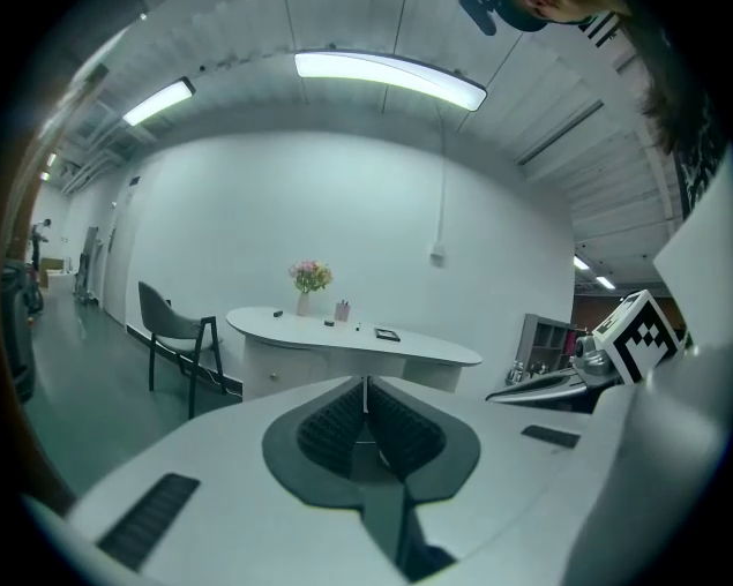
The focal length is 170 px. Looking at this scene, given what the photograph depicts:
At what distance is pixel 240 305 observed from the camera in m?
1.12

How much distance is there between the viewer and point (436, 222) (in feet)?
4.00

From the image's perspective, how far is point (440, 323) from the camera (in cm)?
121.4

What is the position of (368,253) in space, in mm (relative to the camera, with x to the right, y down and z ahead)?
(16, -275, 1180)

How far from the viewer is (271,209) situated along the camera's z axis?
113.9 cm

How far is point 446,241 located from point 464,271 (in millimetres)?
272

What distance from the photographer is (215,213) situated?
111.1 centimetres

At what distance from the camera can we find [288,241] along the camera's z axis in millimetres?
1146

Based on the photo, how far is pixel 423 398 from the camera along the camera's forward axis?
76 mm

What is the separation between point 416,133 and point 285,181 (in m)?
1.23

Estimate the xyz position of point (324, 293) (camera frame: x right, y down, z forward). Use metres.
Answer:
(-0.281, 0.004, 1.159)

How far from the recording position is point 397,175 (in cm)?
120.1

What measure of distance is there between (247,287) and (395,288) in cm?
106.8

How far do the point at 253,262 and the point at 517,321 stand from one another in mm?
2251
